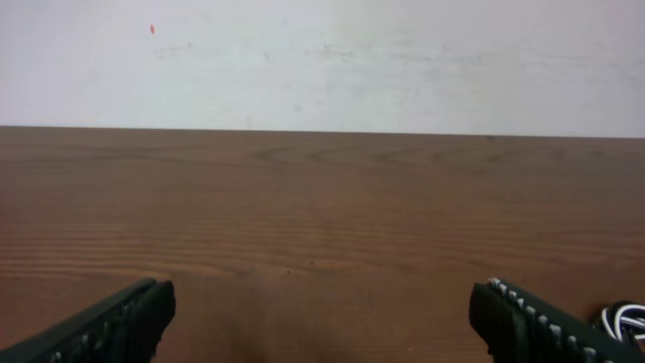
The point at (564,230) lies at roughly 40.2 centimetres from the camera.
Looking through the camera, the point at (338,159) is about 52.3 centimetres away.
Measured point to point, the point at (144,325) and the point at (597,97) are 82.4 centimetres apart.
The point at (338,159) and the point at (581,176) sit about 39.5 centimetres from each other.
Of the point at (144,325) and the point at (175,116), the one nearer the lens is the point at (144,325).
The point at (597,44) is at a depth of 58.2 centimetres.
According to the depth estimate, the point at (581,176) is 52.6 centimetres from the camera.
